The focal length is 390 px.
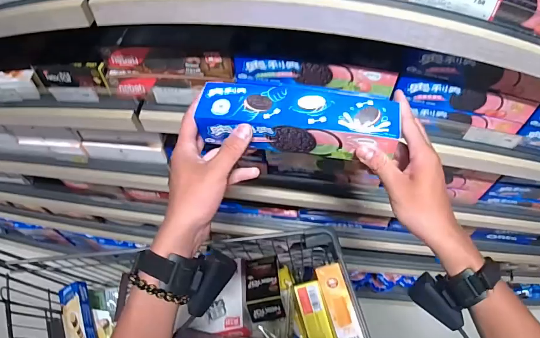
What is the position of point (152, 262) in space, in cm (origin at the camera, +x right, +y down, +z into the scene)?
(-11.0, 8.4, 34.6)

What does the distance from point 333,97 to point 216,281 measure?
222mm

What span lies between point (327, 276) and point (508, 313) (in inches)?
18.12

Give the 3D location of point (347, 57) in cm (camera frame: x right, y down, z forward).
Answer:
(9.2, -13.9, 46.7)

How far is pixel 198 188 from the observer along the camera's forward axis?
1.191ft

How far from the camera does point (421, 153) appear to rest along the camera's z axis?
1.181 ft

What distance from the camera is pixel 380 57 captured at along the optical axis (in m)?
0.46

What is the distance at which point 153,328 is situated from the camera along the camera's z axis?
0.33 meters

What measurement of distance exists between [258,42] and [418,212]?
0.28 meters

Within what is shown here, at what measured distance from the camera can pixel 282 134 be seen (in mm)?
397

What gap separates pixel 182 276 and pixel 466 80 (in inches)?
15.95

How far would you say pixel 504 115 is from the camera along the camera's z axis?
1.587ft

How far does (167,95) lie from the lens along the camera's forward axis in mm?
568

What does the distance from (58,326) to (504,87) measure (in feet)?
3.13

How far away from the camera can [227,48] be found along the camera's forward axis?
0.49 metres

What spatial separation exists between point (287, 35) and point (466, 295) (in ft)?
1.16

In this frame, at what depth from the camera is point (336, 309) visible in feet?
2.35

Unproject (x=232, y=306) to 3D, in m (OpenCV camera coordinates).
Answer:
(-0.080, 0.269, 0.744)
